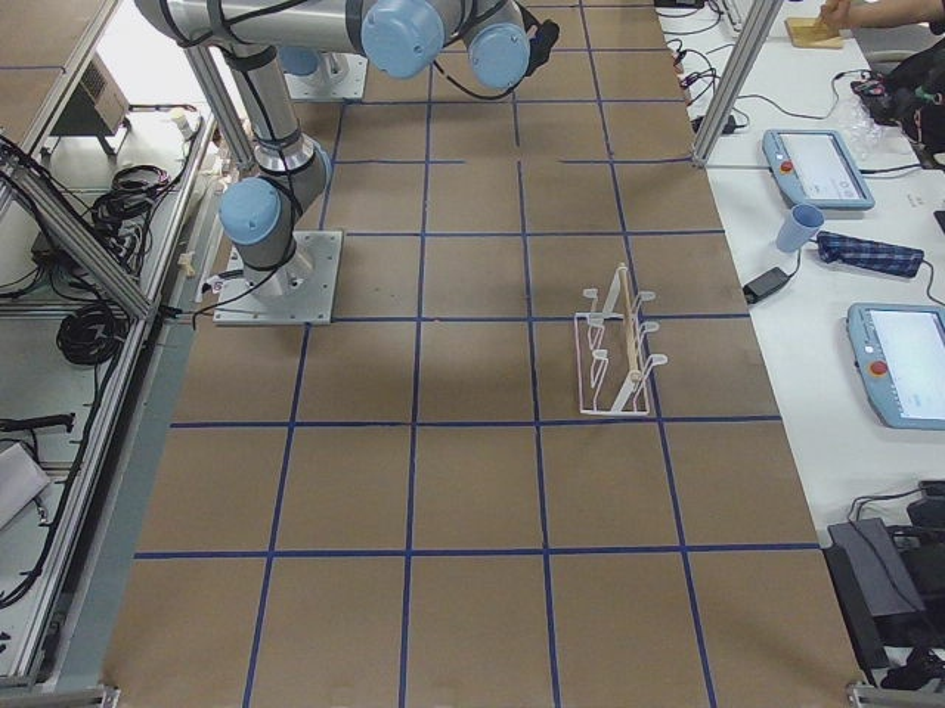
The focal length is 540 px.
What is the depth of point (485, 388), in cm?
110.0
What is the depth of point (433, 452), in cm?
103.4
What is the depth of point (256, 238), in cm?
103.8
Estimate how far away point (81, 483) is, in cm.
167.7
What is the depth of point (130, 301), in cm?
190.6
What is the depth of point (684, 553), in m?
0.941
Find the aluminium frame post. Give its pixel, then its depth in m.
(730, 90), 1.218 m
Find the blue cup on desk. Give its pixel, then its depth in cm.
(803, 220), 130.8 cm
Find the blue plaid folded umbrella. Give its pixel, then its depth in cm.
(905, 261), 130.4 cm
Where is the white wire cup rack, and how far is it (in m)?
(614, 365), 1.118 m
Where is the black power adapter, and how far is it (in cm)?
(772, 279), 129.9 cm
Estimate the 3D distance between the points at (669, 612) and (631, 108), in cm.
127.4
